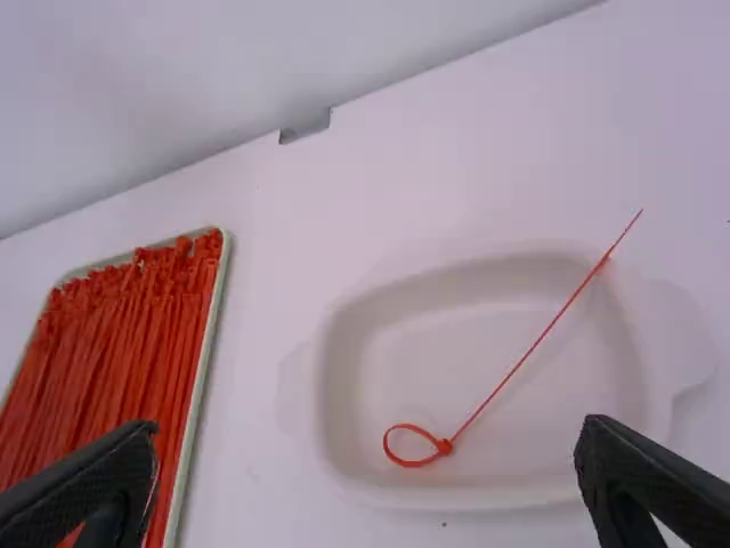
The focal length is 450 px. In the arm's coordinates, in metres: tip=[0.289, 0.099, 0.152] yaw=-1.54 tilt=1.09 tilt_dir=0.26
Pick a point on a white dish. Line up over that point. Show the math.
White dish: at (502, 485)
Spot straight below the gripper: (511, 520)
Offset right in the picture ≈ 0.001 m
Offset up in the picture ≈ 0.014 m
Picture right, in the arm's axes = (cos(yaw), sin(yaw)) = (cos(-1.54), sin(-1.54)) = (0.031, -1.000)
Picture up, in the arm's axes = (-sin(yaw), cos(yaw)) = (1.000, 0.031)
Move = offset right · picture right + offset up · picture up = 0.001 · (0.031, -1.000) + 0.014 · (1.000, 0.031) = (0.014, -0.001) m
Goal = tip + move = (0.289, 0.099) + (0.014, -0.001) = (0.303, 0.098) m
Distance to move = √(0.014² + (-0.001)²) = 0.014 m
Lined up to begin with (within 0.02 m)? 0.014 < 0.02, so yes
